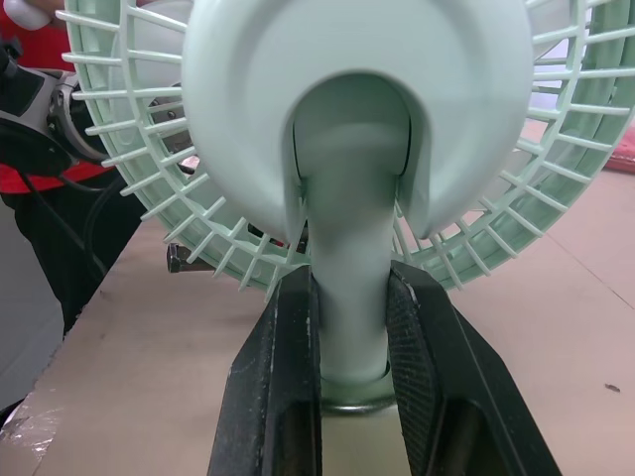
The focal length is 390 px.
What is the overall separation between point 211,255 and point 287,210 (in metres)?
0.060

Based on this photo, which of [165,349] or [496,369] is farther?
[165,349]

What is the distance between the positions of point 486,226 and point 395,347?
0.163 ft

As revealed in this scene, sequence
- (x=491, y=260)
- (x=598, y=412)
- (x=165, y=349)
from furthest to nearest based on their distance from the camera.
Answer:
(x=165, y=349), (x=598, y=412), (x=491, y=260)

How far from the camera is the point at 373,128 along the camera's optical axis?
64 millimetres

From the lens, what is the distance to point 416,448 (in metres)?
0.068

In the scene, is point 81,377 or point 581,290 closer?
point 81,377

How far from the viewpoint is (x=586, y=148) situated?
9.9 centimetres

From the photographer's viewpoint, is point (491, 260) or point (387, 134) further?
point (491, 260)

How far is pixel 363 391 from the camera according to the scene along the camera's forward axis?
104 millimetres

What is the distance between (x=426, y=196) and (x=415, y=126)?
0.011m

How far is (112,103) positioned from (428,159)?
8.6 cm

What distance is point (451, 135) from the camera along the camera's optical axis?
0.197ft

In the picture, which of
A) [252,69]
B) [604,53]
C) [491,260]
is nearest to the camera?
[252,69]

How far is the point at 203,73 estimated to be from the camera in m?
0.057

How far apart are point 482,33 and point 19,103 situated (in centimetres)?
30.1

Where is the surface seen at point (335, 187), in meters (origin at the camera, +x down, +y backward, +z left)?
(-0.009, -0.071, -0.003)

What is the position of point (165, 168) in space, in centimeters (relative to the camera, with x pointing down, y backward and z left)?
(-1.8, -10.0, 3.9)

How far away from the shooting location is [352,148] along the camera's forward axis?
0.066 m

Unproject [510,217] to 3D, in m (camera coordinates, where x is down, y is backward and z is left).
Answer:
(-0.006, -0.110, -0.054)

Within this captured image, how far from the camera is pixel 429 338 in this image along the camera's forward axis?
6.4cm

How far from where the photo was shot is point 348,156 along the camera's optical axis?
0.219ft
